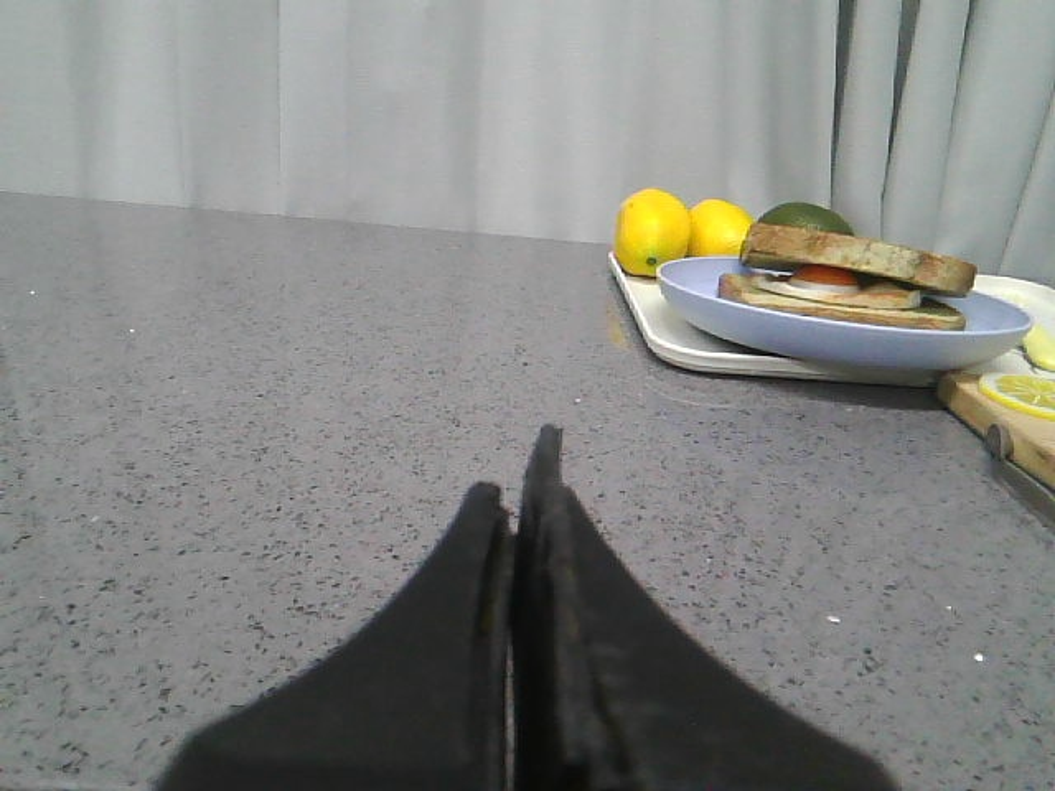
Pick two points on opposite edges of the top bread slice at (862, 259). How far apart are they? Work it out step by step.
Physical size: about 13.9 cm
Edges: (744, 243), (975, 276)
Size in pixels = sqrt((975 - 744)^2 + (276 - 243)^2) = 233 px
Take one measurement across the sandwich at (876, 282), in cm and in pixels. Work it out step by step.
Physical size: about 13.7 cm
Edges: (741, 261), (957, 296)
Size in pixels = sqrt((957 - 741)^2 + (296 - 261)^2) = 219 px
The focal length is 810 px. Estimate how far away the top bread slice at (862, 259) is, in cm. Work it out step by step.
Distance from the camera = focal length * physical size / size in pixels = 810 * 13.9 / 233 = 48.3 cm
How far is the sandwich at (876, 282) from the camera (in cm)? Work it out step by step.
Distance from the camera = focal length * physical size / size in pixels = 810 * 13.7 / 219 = 50.7 cm
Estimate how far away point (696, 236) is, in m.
0.663
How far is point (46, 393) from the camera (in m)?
0.376
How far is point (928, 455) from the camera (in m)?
0.390
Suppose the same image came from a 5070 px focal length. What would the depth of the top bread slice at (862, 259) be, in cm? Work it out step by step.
Distance from the camera = focal length * physical size / size in pixels = 5070 * 13.9 / 233 = 302.5 cm
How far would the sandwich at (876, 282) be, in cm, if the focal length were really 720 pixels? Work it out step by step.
Distance from the camera = focal length * physical size / size in pixels = 720 * 13.7 / 219 = 45.0 cm
